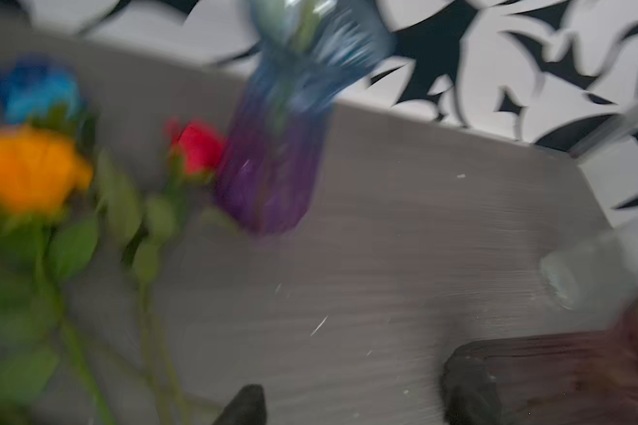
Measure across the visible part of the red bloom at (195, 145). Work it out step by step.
Real size ≈ 5.5 cm
Edge pixels: (195, 121), (195, 175)
Size in the image = 175 - 121 = 54 px
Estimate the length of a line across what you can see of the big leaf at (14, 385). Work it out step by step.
Real size ≈ 3.4 cm
Edge pixels: (4, 358), (21, 404)
Size in the image = √((21 - 4)² + (404 - 358)²) = 49 px
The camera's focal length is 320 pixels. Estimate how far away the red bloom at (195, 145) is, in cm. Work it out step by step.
Distance from the camera = focal length × real size / size in the image = 320 × 5.5 / 54 = 32.6 cm
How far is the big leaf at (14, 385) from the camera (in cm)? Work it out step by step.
Distance from the camera = focal length × real size / size in the image = 320 × 3.4 / 49 = 22.2 cm
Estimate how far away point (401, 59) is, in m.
0.525
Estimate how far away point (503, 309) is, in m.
0.469
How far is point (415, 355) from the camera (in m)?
0.377
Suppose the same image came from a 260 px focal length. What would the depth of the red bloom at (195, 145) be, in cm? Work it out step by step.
Distance from the camera = focal length × real size / size in the image = 260 × 5.5 / 54 = 26.5 cm
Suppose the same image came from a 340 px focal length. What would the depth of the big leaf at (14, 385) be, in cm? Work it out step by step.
Distance from the camera = focal length × real size / size in the image = 340 × 3.4 / 49 = 23.6 cm
